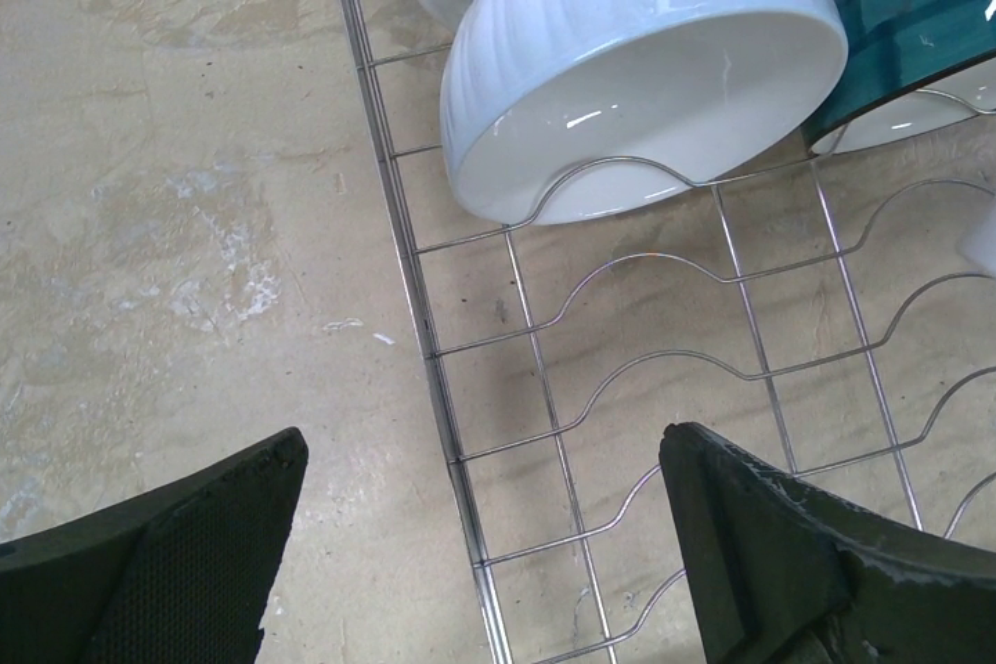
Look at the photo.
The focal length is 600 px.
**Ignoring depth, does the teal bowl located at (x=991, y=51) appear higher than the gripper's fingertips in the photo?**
Yes.

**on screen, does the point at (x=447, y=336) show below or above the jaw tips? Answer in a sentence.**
In the photo, the point at (x=447, y=336) is above the jaw tips.

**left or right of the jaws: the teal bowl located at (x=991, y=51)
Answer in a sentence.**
In this image, the teal bowl sits on the gripper's right.

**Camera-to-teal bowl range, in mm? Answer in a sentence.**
In camera coordinates, the teal bowl has a depth of 153 mm.

